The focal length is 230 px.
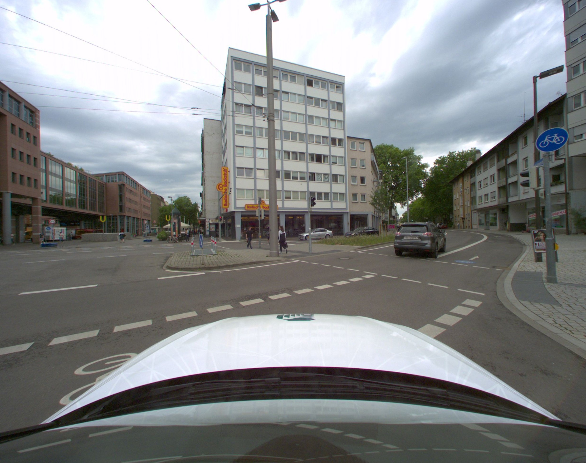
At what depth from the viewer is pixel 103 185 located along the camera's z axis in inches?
2796

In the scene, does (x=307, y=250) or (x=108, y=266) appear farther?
(x=307, y=250)

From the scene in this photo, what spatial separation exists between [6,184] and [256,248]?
3592 cm

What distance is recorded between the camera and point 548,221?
81.5ft

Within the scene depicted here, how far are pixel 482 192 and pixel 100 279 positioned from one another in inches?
2197

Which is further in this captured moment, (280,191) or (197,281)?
(280,191)

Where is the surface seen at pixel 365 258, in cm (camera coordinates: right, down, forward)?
(353, 126, 1124)

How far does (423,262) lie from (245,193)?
2466cm

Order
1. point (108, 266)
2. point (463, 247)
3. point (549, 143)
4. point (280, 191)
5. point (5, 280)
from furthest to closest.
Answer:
1. point (280, 191)
2. point (463, 247)
3. point (108, 266)
4. point (5, 280)
5. point (549, 143)

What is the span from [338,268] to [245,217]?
30.3 meters

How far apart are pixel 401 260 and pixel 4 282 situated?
1408 cm

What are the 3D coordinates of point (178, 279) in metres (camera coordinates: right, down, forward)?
(-3.60, 1.49, 7.30)

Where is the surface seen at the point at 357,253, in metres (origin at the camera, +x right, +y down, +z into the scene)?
(3.69, 1.22, 13.21)

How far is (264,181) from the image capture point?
3116 cm

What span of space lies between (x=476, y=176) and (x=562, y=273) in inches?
1935

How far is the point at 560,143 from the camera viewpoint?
5.84 m

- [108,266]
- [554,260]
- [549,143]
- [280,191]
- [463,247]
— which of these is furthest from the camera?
[280,191]

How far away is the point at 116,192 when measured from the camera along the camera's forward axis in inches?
2798

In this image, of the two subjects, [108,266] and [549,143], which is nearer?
[549,143]

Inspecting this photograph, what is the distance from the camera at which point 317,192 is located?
34.3 metres

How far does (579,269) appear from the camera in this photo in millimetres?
7256

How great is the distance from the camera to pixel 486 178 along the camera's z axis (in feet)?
134

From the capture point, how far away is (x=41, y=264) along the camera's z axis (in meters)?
11.2
